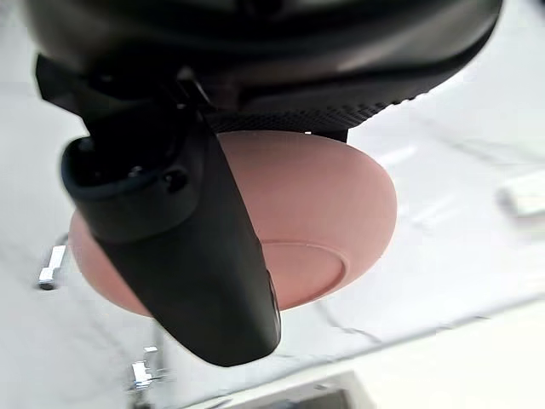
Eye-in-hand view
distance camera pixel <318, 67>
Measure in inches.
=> 1.8 inches.
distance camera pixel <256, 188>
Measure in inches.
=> 3.5 inches.
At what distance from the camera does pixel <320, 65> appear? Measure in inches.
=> 1.8 inches.
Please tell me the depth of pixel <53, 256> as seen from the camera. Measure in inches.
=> 12.5 inches.
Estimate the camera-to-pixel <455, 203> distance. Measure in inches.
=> 19.8 inches.
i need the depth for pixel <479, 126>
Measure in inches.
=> 21.4 inches.
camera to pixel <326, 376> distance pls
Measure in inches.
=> 16.1 inches.
